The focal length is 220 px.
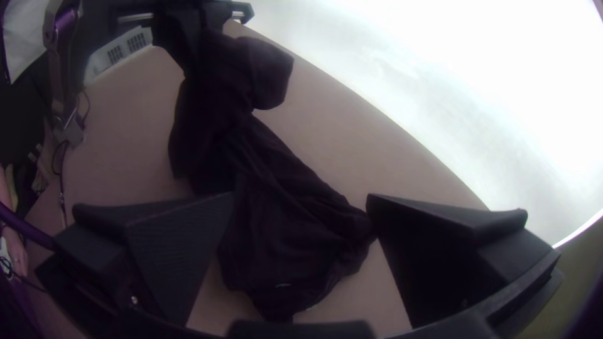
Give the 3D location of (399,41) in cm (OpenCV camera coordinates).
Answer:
(24.1, -25.5, 45.5)

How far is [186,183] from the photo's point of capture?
333 millimetres

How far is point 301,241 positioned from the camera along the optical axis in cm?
26.4

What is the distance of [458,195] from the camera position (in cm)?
36.5

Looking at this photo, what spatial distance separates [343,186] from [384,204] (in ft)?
0.931

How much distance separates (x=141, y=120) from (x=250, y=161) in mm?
310

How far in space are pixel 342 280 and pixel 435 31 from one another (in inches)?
20.67

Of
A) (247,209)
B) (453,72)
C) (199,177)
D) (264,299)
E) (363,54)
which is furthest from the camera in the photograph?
(363,54)

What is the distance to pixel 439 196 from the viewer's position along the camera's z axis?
36.2cm

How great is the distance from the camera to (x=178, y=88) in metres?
0.473

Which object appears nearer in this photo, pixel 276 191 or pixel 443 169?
pixel 276 191

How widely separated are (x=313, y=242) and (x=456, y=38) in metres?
0.488

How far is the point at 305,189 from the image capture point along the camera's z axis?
1.092 ft

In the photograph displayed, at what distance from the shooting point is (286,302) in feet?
0.694

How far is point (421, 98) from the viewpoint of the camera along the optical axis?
0.493 m

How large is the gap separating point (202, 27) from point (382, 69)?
50.0 cm

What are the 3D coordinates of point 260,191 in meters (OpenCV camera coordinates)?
(-0.059, 0.067, 0.300)

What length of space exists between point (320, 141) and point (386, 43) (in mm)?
322

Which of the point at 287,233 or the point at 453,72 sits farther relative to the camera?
the point at 453,72

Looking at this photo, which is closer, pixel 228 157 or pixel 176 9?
pixel 176 9

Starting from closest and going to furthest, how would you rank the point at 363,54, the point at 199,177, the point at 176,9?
the point at 176,9
the point at 199,177
the point at 363,54

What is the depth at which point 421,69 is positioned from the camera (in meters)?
0.450

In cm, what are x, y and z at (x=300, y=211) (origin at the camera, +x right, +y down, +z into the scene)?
(-0.2, 9.7, 30.0)
